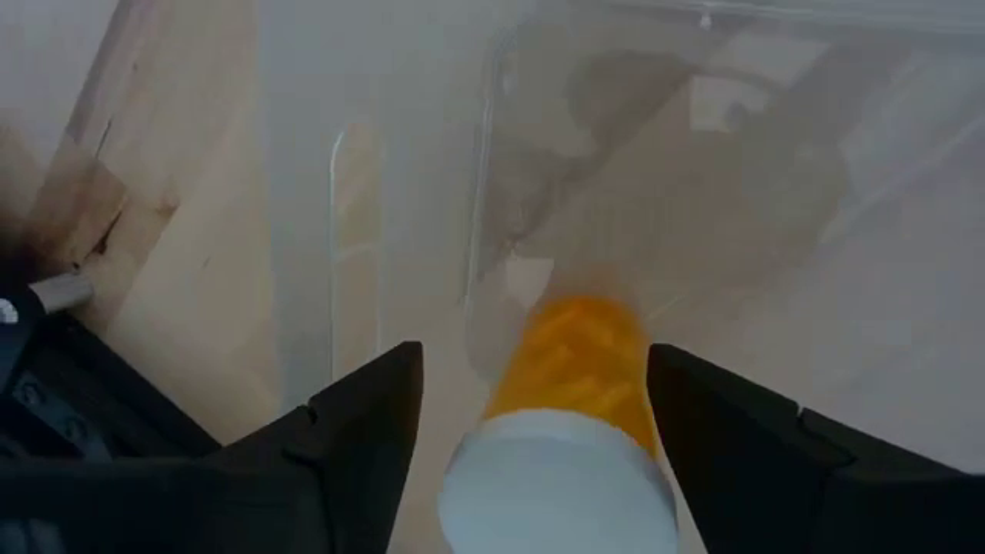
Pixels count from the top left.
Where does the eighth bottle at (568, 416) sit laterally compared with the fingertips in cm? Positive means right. +0.3
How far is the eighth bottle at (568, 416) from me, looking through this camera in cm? 9.2
